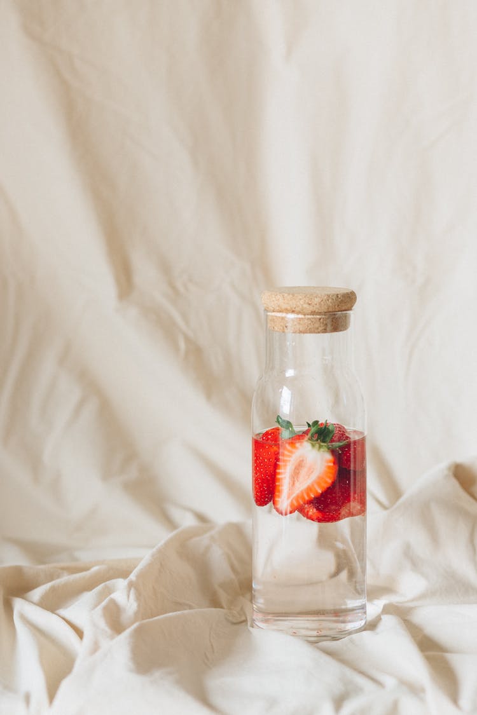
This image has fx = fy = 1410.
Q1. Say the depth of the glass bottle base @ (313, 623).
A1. 1081 millimetres

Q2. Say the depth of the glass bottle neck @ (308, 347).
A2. 1126 millimetres

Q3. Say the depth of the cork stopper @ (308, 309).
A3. 1045 millimetres

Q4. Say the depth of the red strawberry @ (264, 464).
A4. 1079 millimetres

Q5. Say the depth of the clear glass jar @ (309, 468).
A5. 1057 millimetres

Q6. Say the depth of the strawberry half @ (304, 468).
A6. 1057 millimetres

